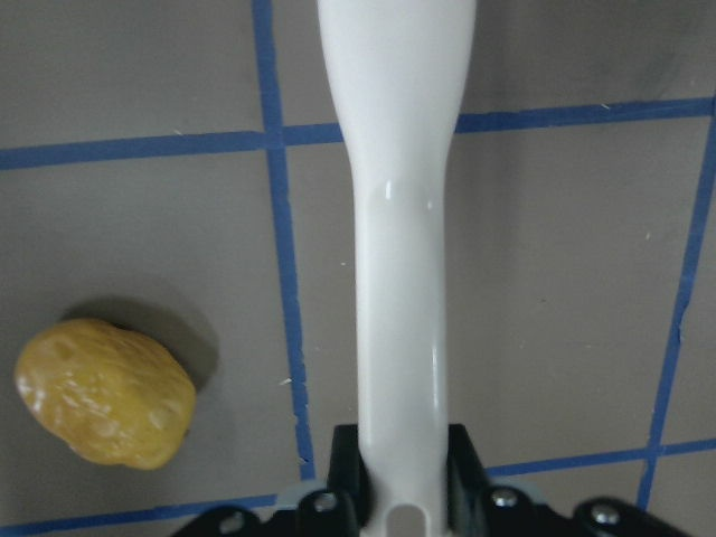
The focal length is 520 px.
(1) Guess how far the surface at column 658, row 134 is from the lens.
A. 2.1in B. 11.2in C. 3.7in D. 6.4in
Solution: B
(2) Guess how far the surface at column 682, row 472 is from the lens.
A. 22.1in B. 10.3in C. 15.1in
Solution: C
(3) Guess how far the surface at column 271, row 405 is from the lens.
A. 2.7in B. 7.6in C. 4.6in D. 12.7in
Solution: D
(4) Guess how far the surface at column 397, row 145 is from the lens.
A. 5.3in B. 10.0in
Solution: A
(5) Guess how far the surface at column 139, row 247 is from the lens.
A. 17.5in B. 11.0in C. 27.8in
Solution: B
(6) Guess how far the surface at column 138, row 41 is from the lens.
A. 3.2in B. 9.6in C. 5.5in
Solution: B
